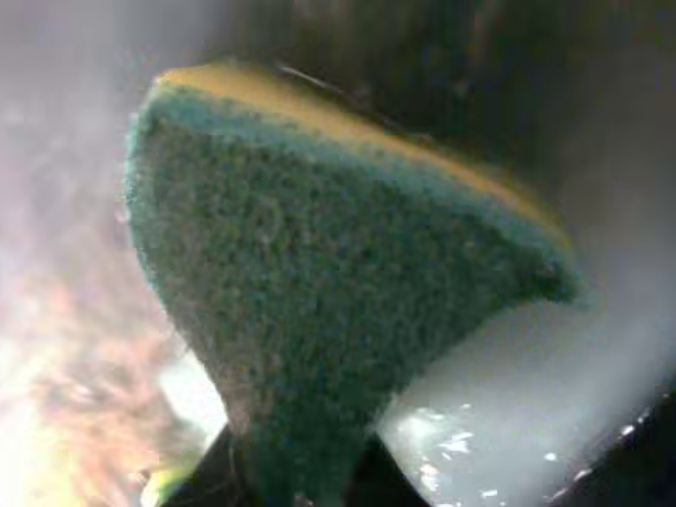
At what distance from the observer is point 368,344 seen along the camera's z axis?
0.073 meters

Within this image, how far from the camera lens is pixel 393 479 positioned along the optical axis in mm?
61

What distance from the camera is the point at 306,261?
7.1cm

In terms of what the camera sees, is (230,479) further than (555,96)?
No

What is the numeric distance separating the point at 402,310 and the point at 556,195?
0.126 ft

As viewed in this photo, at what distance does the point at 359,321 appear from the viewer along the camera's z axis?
2.86 inches

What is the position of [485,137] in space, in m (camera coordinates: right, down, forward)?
(0.026, -0.020, 0.083)

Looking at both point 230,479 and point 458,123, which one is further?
point 458,123

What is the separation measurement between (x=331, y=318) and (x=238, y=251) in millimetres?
18

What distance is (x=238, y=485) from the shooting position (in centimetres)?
5.9

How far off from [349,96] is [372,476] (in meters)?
0.062

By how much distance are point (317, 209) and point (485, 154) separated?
0.113 feet

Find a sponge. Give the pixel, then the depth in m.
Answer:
(323,283), 0.072 m

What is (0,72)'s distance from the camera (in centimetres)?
7.8

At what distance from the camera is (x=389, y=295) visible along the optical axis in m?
0.071

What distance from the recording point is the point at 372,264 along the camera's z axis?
0.070 m

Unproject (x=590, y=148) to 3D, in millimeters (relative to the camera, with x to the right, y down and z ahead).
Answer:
(44, -18, 83)
